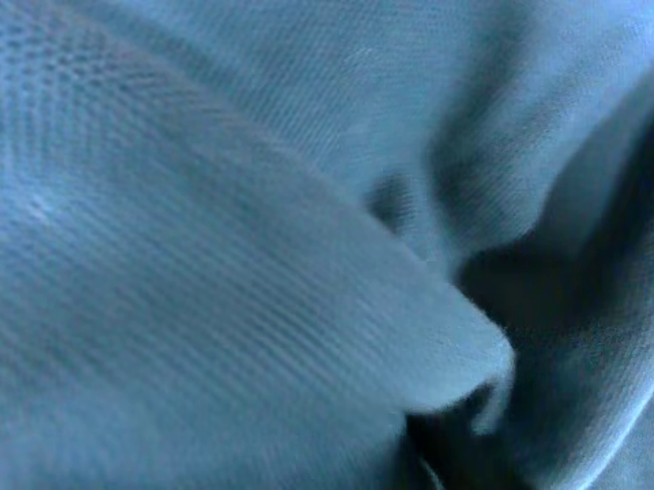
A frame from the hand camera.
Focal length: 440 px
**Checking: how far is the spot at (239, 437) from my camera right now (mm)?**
61 millimetres.

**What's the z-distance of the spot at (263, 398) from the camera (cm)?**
6.1 centimetres.

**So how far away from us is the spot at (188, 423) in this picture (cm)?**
5.8 centimetres.

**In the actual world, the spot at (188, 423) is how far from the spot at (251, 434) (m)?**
0.009 metres.

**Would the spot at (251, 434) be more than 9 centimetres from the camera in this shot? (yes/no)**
No.

